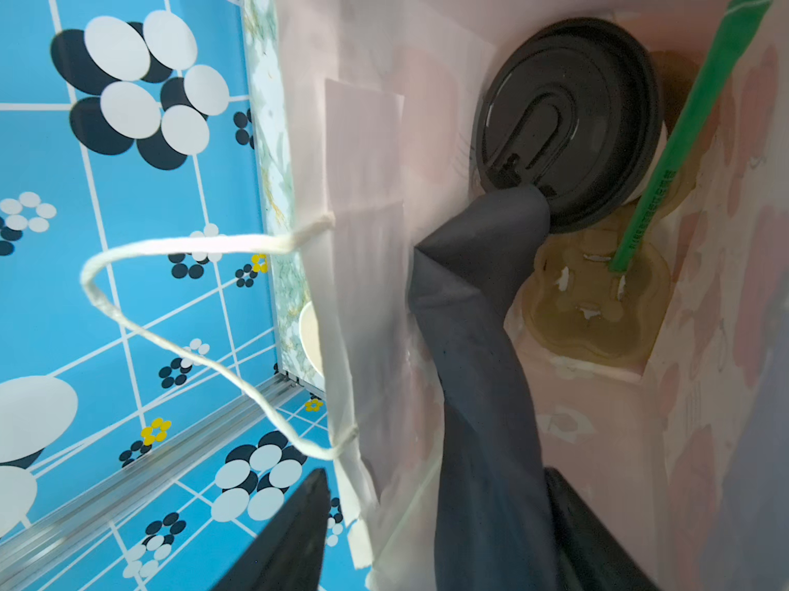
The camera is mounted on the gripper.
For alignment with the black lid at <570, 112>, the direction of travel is right.
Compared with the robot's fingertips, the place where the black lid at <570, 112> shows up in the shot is higher.
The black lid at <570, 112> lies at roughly 5.7 inches from the camera.
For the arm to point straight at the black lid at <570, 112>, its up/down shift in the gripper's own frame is 3.3 inches up.
